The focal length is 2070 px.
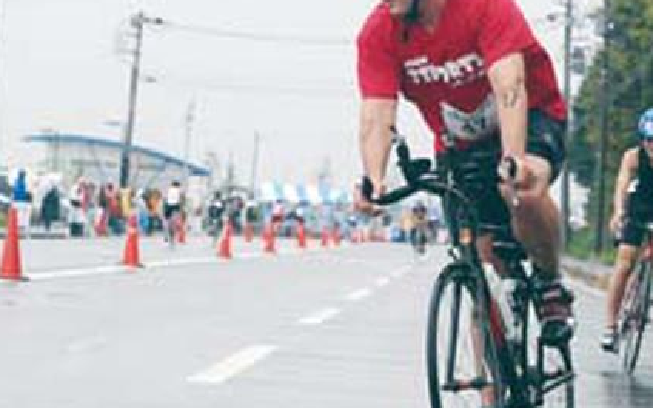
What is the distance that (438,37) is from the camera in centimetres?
709

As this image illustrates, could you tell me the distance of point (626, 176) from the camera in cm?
1374

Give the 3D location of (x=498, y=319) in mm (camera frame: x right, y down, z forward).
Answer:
(604, 407, 7261)

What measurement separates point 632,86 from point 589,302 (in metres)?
37.5

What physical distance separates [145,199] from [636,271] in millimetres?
55268

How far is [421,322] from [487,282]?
10769mm

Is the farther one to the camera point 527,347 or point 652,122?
point 652,122

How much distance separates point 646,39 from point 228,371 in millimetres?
55560

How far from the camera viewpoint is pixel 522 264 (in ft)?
24.9

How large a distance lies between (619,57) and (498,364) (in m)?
59.4

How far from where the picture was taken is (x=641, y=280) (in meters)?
13.6

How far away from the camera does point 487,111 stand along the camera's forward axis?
726cm

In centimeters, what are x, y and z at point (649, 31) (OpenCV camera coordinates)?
(1053, -563, 6693)

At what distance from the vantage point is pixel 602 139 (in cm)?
6076

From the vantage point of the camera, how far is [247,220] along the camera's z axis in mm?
71288

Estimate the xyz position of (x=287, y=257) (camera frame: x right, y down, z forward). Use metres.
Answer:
(-0.77, 1.06, 40.97)

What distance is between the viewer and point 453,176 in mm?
7146

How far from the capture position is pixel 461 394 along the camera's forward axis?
23.6ft

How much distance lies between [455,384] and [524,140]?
0.87 meters
